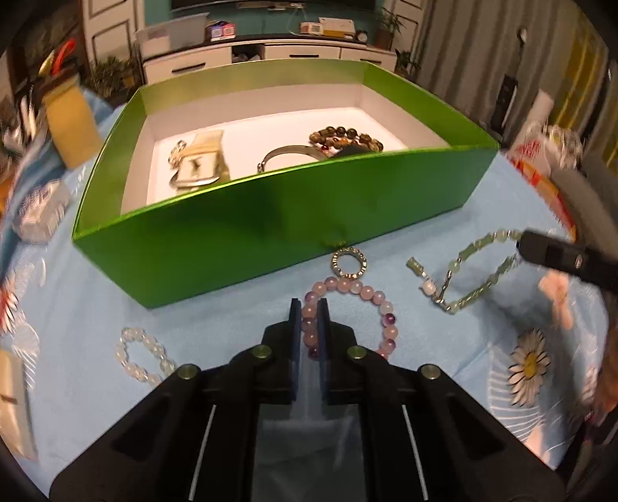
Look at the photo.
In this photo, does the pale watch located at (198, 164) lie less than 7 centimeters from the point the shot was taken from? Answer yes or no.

no

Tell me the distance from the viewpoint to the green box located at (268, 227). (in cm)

10.5

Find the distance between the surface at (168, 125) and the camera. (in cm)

20.3

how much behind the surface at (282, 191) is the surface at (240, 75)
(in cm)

10.4

